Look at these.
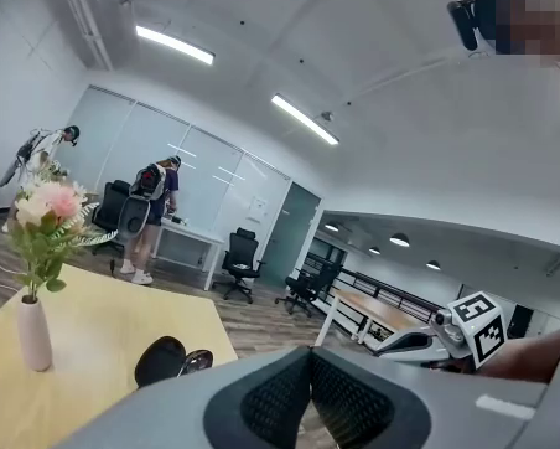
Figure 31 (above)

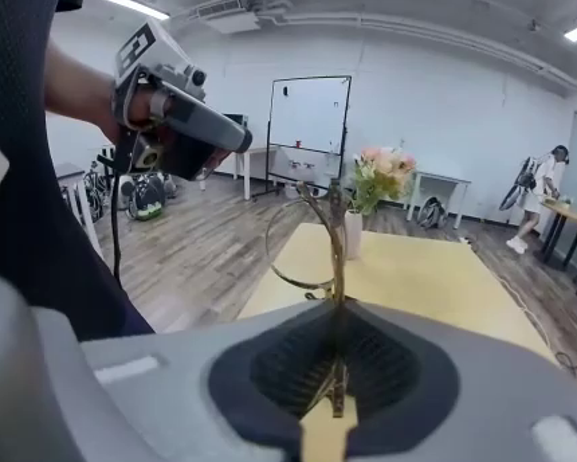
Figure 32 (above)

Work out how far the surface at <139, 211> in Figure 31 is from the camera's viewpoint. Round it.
1.9 m

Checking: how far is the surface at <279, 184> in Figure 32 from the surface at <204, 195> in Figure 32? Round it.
1.4 m

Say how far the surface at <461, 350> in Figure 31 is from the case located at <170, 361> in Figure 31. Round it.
0.5 m

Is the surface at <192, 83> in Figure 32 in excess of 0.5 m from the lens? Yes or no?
no

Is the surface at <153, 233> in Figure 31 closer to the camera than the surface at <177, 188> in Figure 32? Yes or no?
yes

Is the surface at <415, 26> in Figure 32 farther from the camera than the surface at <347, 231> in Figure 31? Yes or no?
no

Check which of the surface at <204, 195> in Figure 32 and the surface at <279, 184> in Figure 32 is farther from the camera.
the surface at <279, 184> in Figure 32

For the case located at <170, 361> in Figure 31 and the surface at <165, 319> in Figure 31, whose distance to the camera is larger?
the surface at <165, 319> in Figure 31

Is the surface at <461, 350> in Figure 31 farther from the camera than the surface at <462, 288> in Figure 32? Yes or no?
no

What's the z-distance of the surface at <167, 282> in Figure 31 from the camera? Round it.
2.4 m

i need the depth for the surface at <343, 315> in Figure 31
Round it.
3.2 m

